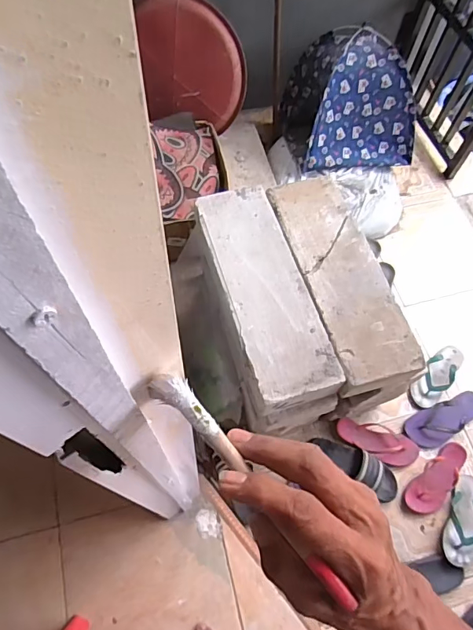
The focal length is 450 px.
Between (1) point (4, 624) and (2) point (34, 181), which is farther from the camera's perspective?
(1) point (4, 624)

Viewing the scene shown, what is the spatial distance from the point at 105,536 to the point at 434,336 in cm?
121.3

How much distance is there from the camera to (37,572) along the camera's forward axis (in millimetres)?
1138

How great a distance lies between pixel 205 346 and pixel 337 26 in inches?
50.82

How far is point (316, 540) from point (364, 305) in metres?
0.937

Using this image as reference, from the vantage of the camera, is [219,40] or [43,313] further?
[219,40]

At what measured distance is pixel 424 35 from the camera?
1.839 meters

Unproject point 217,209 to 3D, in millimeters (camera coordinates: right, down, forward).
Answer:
(-52, -285, 1227)

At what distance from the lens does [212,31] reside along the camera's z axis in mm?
1495

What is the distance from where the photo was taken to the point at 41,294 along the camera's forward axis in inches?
5.52

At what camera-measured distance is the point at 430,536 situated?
1.255m

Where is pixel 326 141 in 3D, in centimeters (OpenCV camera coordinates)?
(32.7, -63.3, 165.4)

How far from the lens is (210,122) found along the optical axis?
165.5 centimetres

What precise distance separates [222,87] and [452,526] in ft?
5.105

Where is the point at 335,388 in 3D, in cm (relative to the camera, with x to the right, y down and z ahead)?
(22.9, 16.9, 104.8)

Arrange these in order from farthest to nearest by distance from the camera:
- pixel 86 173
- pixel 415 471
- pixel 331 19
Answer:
pixel 331 19 > pixel 415 471 > pixel 86 173

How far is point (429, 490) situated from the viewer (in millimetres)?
1300

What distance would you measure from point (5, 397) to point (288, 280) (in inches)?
38.13

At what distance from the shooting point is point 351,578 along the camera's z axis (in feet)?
0.760

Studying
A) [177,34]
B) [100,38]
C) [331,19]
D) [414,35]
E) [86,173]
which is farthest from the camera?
[414,35]

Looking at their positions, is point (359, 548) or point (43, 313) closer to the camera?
point (43, 313)

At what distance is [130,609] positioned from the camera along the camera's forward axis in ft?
3.578

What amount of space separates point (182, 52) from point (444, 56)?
1.038 meters
